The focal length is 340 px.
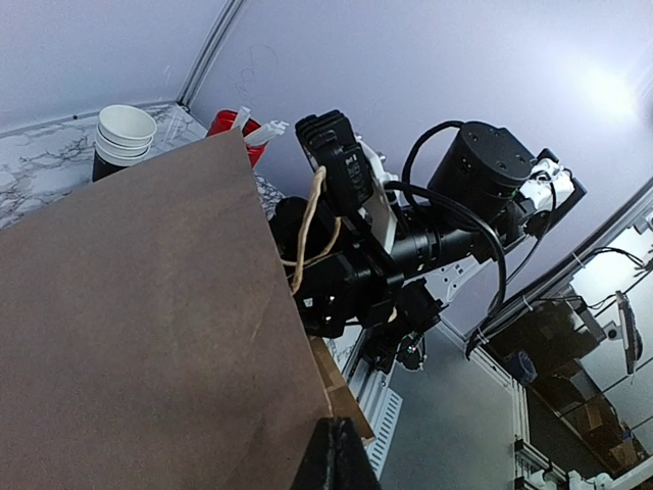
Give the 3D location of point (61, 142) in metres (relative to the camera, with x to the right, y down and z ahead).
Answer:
(-0.492, -0.198, 0.470)

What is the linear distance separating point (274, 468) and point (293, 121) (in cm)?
78.7

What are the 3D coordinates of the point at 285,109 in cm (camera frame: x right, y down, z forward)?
(-11.5, -34.1, 77.6)

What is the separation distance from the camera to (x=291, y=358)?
11.9 centimetres

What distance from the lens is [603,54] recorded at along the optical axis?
18.44 inches

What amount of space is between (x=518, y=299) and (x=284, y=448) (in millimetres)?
791

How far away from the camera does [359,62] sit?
26.51 inches

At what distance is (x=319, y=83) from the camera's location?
0.723 m

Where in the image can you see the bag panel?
(134, 327)

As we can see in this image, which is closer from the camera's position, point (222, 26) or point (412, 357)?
point (412, 357)

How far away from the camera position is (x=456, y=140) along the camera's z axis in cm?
20.9

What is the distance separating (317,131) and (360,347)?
0.503m

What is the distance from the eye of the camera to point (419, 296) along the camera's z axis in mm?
576

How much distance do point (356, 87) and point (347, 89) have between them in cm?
2.2

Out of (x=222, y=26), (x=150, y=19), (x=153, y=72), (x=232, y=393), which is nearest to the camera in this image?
(x=232, y=393)

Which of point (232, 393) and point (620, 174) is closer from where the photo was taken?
point (232, 393)

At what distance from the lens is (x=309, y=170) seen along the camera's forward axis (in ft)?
2.656

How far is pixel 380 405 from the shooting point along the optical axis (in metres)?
0.533
